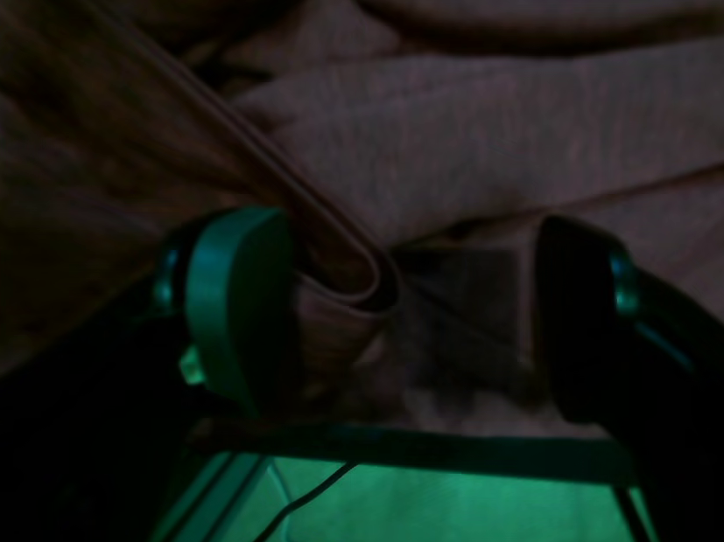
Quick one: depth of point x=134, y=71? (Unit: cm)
12.0 centimetres
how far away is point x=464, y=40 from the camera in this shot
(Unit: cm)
11.8 centimetres
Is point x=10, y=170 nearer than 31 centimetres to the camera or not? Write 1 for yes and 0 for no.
1
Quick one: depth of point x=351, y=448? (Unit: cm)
15.5 centimetres
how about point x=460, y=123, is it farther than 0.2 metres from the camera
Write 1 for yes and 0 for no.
0
